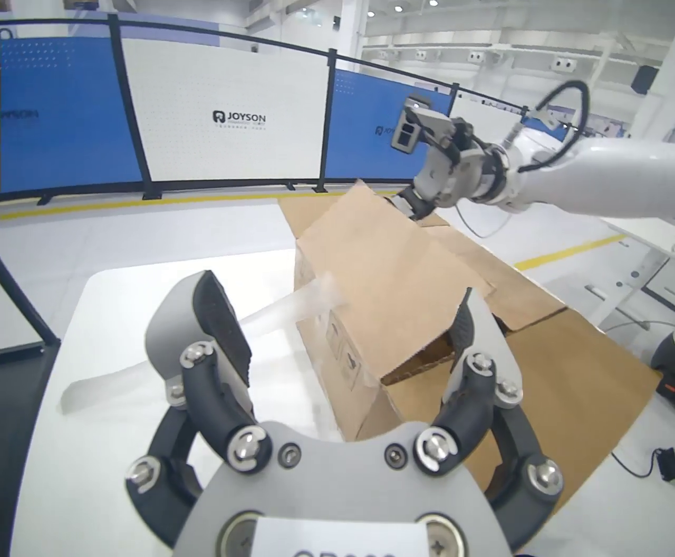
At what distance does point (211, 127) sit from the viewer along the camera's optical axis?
1967 mm

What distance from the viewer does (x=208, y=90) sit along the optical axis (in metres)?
1.81

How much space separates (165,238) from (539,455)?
2049mm

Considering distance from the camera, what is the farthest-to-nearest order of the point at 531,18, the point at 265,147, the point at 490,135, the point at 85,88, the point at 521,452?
the point at 531,18, the point at 490,135, the point at 265,147, the point at 85,88, the point at 521,452

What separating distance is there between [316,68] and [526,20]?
4809 millimetres

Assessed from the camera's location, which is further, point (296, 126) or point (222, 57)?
point (296, 126)

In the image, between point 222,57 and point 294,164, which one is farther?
point 294,164

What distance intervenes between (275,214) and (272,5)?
5.45 metres

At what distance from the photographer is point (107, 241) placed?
4.978 ft

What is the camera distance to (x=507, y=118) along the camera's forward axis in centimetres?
321.8

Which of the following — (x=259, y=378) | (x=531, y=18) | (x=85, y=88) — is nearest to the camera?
(x=259, y=378)

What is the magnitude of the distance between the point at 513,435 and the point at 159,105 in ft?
8.31

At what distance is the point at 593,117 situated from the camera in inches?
160.05

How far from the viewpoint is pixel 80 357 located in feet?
1.09

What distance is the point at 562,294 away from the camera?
5.935 feet

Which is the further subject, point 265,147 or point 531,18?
point 531,18

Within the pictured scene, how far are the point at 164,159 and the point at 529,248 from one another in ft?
11.01

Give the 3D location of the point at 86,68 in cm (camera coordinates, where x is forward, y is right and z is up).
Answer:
(142.7, -166.2, 134.6)

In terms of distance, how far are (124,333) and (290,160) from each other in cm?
240.1

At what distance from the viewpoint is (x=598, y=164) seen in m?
0.24

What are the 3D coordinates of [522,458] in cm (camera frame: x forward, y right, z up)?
(6.5, 4.9, -5.0)

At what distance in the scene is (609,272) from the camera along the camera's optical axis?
88.54 inches

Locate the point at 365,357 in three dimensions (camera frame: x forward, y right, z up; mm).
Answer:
(221, 19, -70)
